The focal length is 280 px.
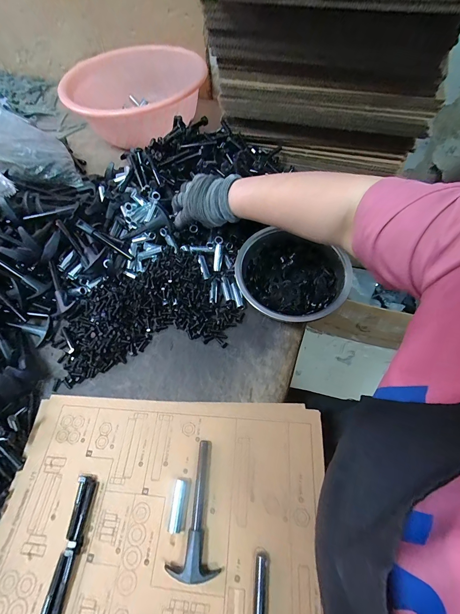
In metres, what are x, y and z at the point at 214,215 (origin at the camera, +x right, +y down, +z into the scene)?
(-0.024, -0.141, 0.431)

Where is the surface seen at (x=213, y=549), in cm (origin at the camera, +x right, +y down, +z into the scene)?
(-1.8, 26.4, 30.5)

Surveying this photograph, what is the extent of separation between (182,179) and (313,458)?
53.7 cm

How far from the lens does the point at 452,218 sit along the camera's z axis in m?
0.214

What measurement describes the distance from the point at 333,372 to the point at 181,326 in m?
0.922

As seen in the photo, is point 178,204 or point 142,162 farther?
point 142,162

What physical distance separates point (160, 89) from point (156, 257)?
0.718 m

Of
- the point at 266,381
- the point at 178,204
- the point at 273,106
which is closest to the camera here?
the point at 266,381

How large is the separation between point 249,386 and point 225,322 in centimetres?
11.1

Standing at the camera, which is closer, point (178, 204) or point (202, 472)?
point (202, 472)

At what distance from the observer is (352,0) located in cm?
35.7

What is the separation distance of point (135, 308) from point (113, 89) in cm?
80.0

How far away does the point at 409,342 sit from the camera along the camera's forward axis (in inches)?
9.75

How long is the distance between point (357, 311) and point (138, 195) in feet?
2.859

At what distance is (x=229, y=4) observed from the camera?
1.400 ft

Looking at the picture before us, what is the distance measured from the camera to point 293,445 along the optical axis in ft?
1.150

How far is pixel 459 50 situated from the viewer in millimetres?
577

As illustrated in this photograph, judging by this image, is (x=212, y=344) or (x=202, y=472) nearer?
(x=202, y=472)

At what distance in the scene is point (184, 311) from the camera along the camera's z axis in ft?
1.541

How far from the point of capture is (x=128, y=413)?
38.5 cm

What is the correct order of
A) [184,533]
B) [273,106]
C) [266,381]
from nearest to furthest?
1. [184,533]
2. [266,381]
3. [273,106]

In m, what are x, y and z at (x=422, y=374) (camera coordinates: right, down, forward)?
(0.160, 0.056, 0.233)

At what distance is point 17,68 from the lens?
110.9 centimetres
